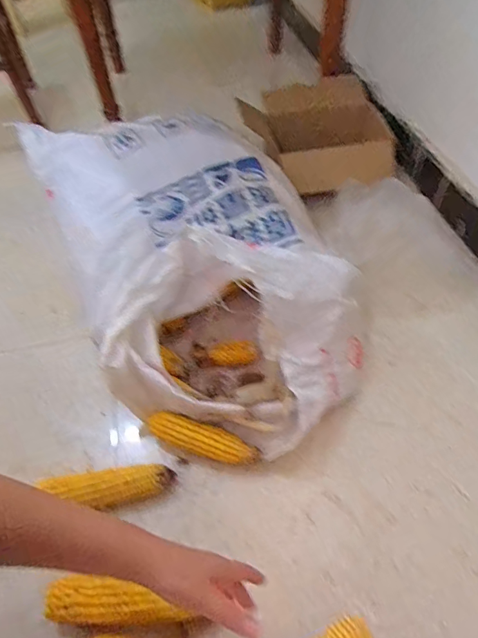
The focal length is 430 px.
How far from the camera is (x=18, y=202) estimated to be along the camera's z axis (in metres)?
1.16

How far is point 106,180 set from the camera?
986 millimetres

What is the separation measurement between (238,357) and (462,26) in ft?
3.51

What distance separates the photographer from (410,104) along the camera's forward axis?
4.065 ft

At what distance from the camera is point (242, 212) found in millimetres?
836

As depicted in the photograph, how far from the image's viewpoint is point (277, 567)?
59.6 cm

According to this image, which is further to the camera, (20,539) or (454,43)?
(454,43)

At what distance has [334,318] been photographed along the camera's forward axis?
0.69 m

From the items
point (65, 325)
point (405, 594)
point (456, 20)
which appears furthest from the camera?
point (456, 20)

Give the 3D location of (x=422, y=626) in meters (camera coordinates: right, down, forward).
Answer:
(0.240, 0.401, 0.559)

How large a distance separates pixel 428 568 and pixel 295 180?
0.89m

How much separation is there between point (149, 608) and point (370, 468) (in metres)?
0.37

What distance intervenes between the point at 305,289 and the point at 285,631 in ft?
1.52

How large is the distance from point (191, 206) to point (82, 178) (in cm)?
31.1

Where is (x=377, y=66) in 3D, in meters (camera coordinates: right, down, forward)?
(0.399, -0.724, 1.229)

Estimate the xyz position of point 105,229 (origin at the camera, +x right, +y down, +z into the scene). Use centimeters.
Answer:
(-28.9, -19.4, 93.1)

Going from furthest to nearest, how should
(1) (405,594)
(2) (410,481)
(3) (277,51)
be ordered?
1. (3) (277,51)
2. (2) (410,481)
3. (1) (405,594)

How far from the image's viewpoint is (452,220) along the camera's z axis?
100.1cm

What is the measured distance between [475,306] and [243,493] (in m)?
0.57

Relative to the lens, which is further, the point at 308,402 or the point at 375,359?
the point at 375,359

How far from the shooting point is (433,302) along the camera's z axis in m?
0.84

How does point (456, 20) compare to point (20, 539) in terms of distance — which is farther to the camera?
point (456, 20)

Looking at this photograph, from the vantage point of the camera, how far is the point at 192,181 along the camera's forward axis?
0.87 m
